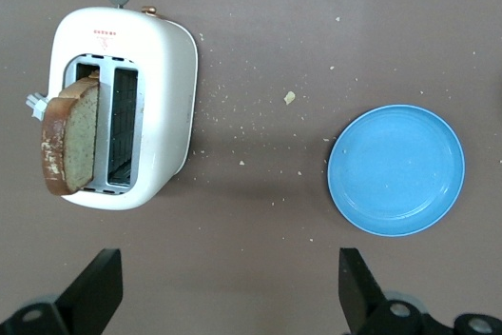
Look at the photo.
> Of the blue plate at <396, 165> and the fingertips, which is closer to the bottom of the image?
the fingertips
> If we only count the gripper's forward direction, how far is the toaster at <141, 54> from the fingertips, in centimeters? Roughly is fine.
23
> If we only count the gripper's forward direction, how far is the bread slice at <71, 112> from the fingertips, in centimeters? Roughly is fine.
17
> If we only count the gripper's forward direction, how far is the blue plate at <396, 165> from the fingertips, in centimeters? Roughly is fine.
38
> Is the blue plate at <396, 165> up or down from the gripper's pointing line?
down
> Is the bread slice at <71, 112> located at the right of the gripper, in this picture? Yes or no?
no
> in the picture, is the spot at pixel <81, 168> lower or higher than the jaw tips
higher
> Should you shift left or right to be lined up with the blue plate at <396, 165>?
right
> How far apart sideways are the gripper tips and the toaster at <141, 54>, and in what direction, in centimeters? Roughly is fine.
left 11
